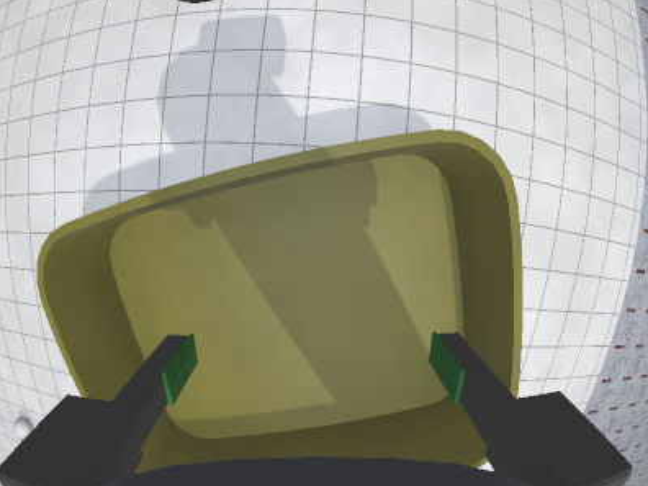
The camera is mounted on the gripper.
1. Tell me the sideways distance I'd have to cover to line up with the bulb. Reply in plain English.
That's 12.1 inches left.
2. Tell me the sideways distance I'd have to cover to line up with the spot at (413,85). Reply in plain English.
That's 2.5 inches right.
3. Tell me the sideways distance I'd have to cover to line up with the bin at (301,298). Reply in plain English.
That's 0.3 inches left.
